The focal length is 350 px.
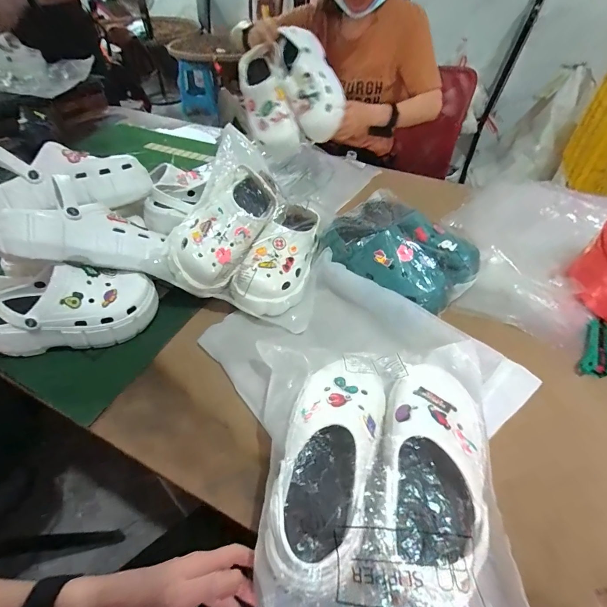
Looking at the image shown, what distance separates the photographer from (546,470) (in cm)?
42.9

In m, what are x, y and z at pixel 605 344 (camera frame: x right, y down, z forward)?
(0.466, 0.064, 0.552)

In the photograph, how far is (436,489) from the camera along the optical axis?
12.46 inches

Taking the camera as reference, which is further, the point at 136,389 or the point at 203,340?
the point at 203,340

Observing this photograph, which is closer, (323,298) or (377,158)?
(323,298)

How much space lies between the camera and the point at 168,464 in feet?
1.459

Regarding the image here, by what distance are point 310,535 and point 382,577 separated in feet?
0.221

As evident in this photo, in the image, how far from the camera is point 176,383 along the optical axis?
20.41 inches

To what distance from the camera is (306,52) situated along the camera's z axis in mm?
745

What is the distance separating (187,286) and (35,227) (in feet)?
0.727

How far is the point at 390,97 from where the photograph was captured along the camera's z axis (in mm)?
986

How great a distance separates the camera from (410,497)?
1.016ft

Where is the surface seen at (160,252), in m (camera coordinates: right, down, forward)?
(-0.236, -0.083, 0.567)

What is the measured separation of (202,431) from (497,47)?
7.681 ft

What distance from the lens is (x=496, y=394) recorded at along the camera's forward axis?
465mm

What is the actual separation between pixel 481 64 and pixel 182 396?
231.9 cm

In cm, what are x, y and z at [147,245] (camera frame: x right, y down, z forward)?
(-25.5, -9.5, 56.4)

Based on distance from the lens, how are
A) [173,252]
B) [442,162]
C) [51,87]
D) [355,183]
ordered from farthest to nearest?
[442,162], [51,87], [355,183], [173,252]

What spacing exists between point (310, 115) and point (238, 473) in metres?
0.712

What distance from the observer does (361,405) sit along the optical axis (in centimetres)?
40.3

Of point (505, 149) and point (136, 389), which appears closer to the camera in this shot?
point (136, 389)

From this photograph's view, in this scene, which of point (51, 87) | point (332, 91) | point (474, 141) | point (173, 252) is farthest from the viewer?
point (474, 141)

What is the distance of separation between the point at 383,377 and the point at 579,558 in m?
0.265
